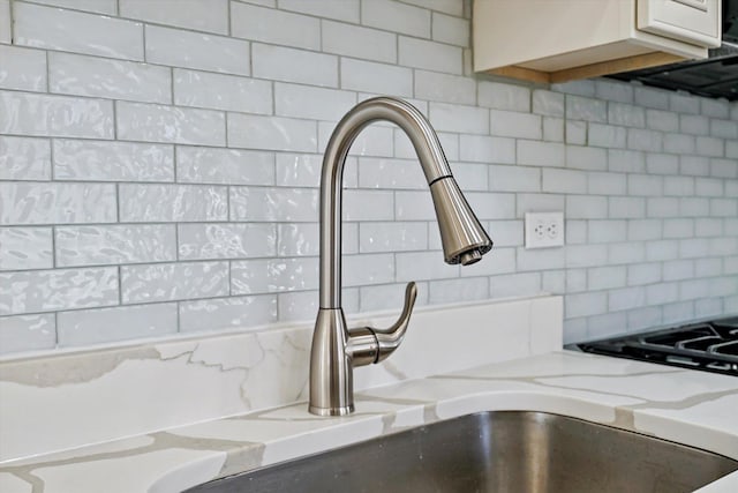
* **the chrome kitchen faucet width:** 0.19 m
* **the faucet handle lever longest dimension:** 0.11 m
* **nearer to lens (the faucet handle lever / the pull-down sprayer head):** The pull-down sprayer head
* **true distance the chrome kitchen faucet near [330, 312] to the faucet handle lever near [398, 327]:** 0.10 m
